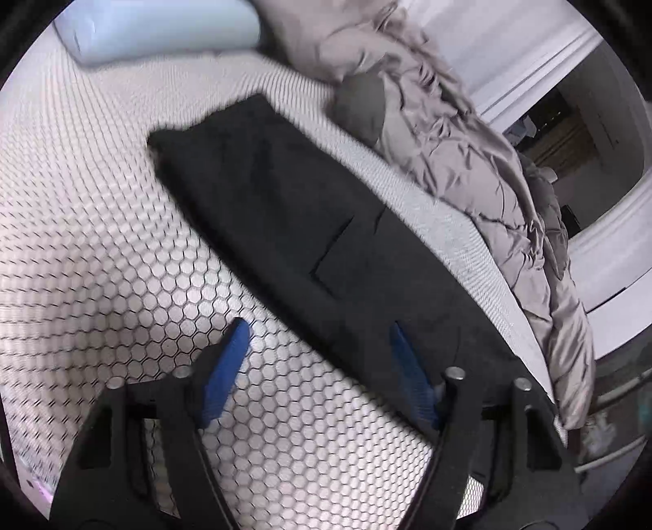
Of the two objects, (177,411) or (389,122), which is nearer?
(177,411)

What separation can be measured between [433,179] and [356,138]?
222 millimetres

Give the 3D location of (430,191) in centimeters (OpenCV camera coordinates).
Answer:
(27.1, -17.0, 55.6)

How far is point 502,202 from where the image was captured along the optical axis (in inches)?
24.88

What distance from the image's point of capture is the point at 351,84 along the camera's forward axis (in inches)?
18.41

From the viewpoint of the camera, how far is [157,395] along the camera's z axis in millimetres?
61

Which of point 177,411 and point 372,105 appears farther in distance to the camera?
point 372,105

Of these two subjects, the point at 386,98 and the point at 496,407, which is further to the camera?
the point at 386,98

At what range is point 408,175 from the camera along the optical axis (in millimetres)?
520

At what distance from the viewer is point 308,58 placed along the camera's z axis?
0.481 metres

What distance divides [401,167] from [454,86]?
20.08 inches

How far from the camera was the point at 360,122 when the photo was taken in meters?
0.443

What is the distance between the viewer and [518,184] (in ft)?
2.051

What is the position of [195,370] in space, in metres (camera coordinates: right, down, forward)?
(-0.042, 0.037, 0.073)

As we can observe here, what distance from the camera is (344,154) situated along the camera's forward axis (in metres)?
0.422

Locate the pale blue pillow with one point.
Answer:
[162,29]

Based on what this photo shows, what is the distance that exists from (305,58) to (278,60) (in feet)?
0.229

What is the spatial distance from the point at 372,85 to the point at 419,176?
0.240 metres

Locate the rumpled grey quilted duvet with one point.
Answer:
(481, 155)
